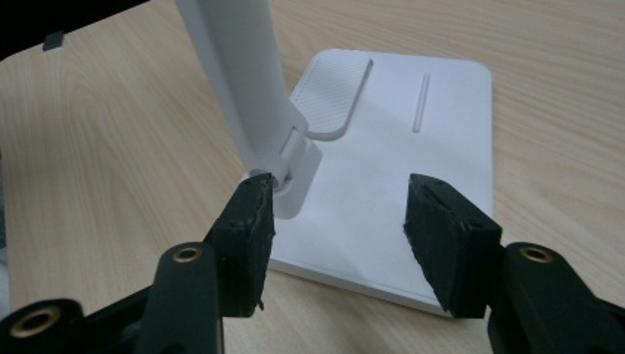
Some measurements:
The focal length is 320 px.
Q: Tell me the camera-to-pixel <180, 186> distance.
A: 19.9 cm
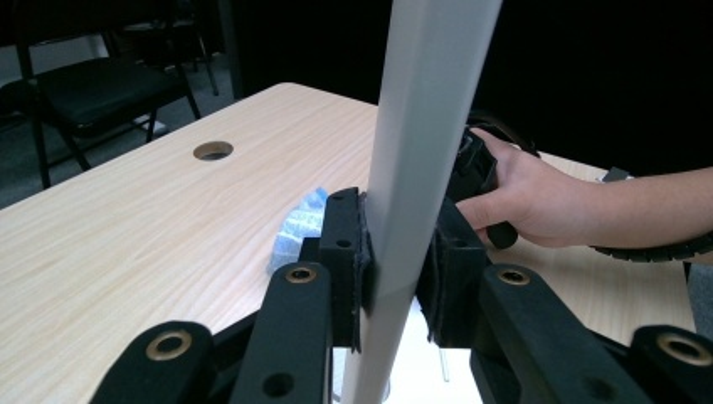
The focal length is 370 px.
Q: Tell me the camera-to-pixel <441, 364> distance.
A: 25.6 cm
